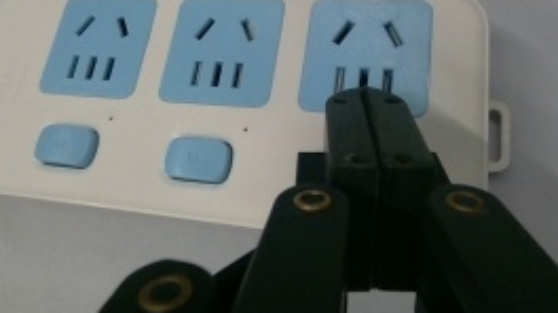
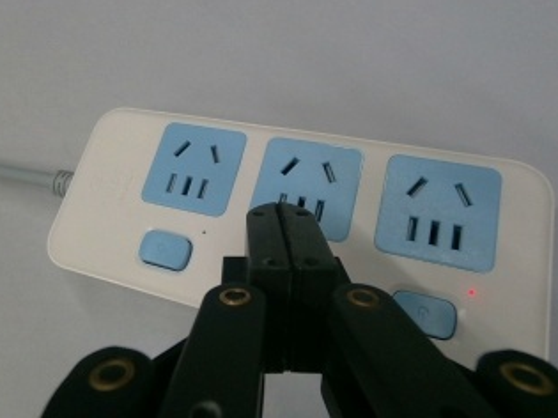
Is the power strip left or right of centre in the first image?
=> left
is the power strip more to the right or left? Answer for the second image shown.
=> right
